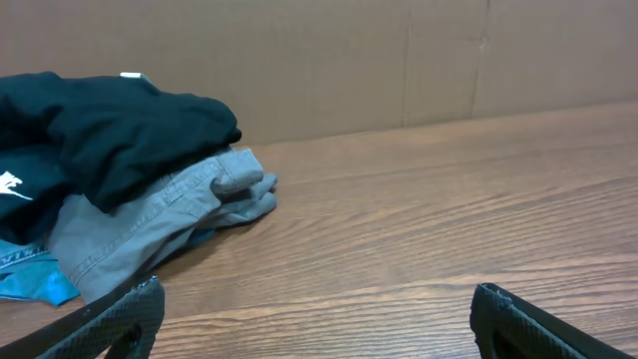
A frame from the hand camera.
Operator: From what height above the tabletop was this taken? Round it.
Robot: about 0.25m
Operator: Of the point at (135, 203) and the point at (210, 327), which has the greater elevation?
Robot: the point at (135, 203)
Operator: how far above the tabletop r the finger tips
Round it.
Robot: about 0.17m
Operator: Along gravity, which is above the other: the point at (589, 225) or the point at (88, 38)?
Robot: the point at (88, 38)
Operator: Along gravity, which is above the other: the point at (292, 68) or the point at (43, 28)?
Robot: the point at (43, 28)
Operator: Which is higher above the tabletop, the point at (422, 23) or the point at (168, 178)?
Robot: the point at (422, 23)
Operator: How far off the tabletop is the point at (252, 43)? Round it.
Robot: about 0.18m
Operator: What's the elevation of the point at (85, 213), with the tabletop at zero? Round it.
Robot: about 0.08m
